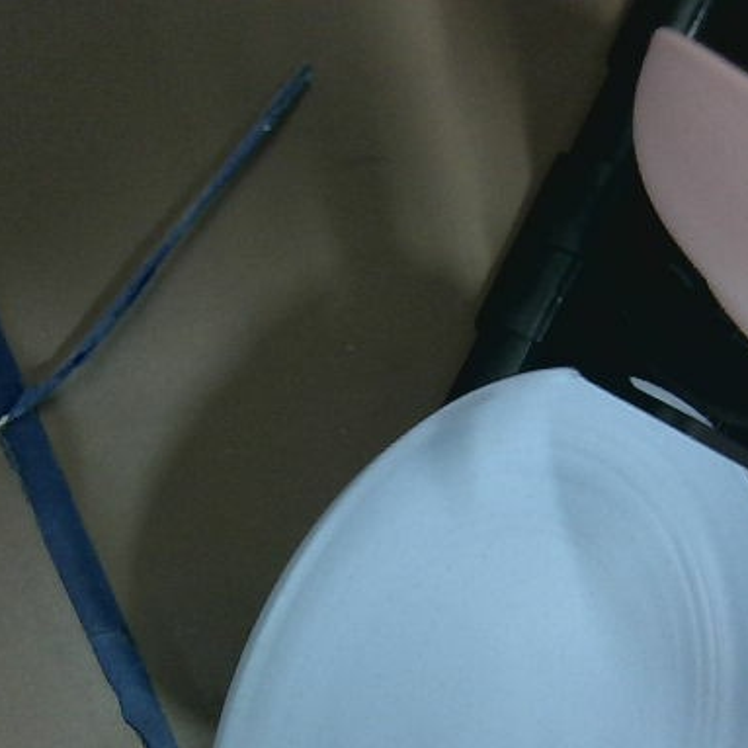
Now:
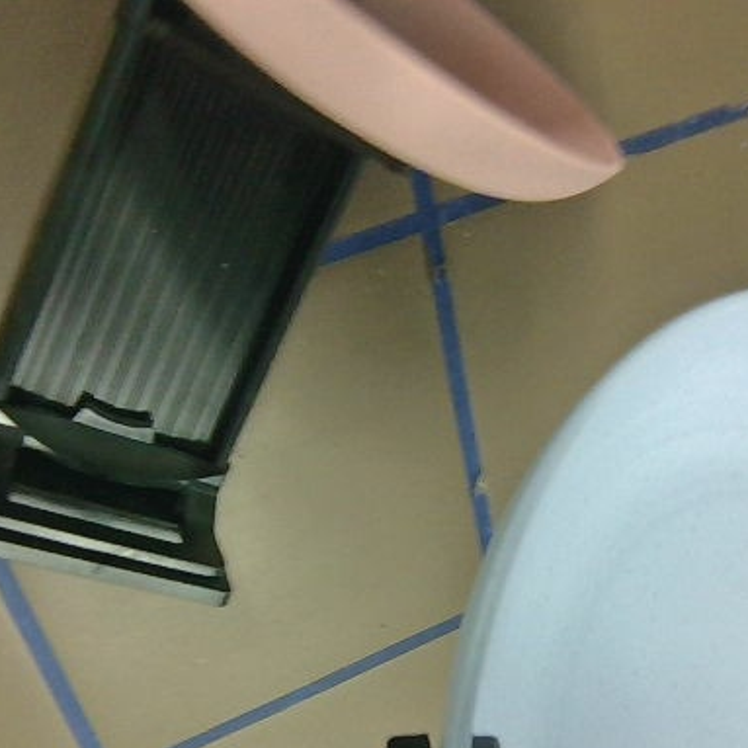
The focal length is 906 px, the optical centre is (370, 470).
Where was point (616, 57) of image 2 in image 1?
out of view
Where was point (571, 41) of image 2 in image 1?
out of view
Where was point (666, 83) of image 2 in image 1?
out of view
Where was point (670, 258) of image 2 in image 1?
out of view
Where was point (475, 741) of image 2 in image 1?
on the gripper
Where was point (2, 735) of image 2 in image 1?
out of view
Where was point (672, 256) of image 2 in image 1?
out of view
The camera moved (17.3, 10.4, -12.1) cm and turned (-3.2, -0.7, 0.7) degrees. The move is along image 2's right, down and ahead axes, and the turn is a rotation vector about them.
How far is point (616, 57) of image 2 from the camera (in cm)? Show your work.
Match in image 1: out of view, so can't triangulate
Depth ≈ 45.6 cm
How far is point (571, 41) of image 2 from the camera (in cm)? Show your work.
Match in image 1: out of view, so can't triangulate
Depth ≈ 44.3 cm
